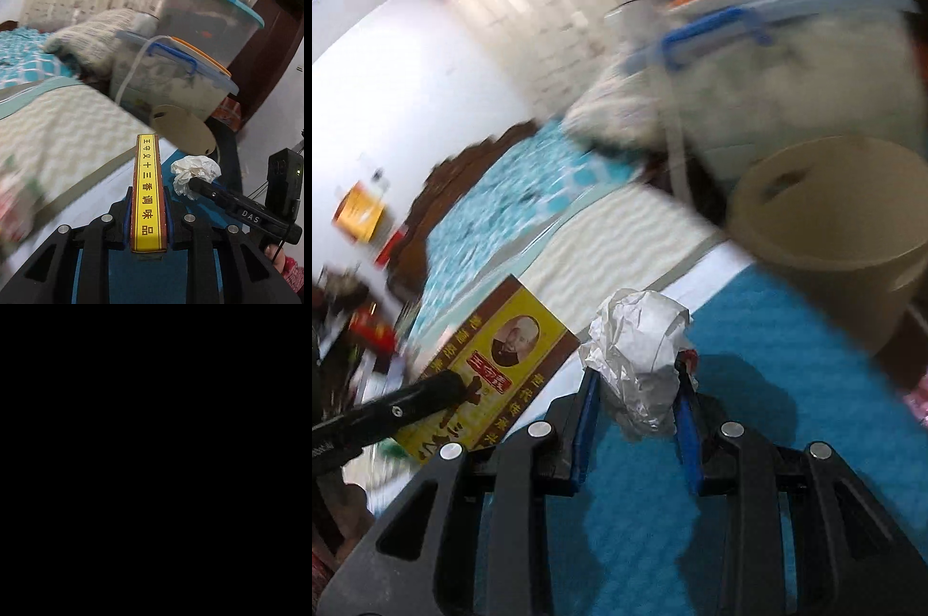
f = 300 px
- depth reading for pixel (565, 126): 0.59m
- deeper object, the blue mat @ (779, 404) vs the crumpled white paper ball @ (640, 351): the blue mat
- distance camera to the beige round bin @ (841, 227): 0.29m
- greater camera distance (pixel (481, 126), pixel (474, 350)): pixel (481, 126)
